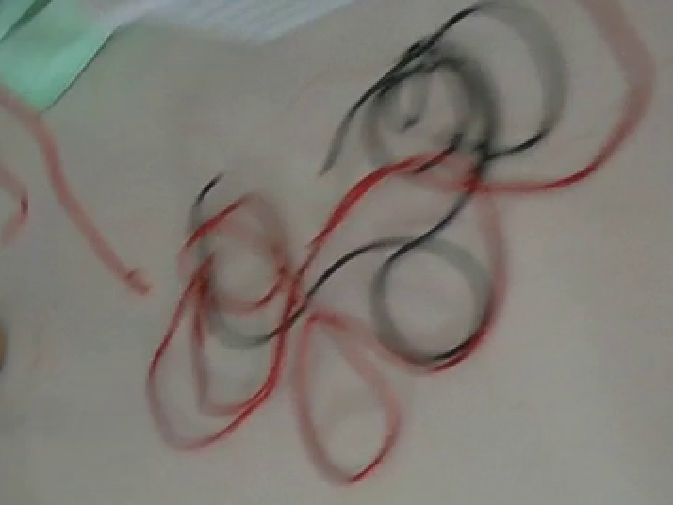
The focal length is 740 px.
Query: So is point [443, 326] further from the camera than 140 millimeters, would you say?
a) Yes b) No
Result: a)
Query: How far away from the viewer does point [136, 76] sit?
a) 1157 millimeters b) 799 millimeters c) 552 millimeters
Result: c)
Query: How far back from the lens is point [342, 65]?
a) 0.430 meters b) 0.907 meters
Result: a)
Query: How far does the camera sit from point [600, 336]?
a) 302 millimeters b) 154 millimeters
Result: a)
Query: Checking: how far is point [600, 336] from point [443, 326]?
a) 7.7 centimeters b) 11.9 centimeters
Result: a)
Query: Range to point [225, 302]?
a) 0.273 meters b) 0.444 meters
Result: b)
